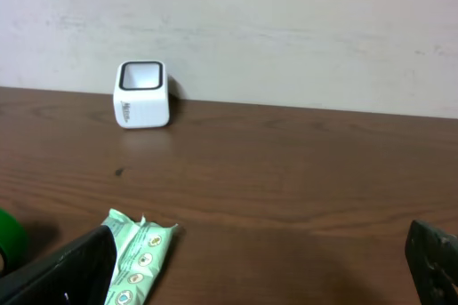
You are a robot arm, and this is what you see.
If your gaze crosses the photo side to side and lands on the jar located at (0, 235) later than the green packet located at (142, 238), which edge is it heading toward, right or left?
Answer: left
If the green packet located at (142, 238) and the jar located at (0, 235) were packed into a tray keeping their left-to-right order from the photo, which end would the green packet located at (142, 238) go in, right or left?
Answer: right
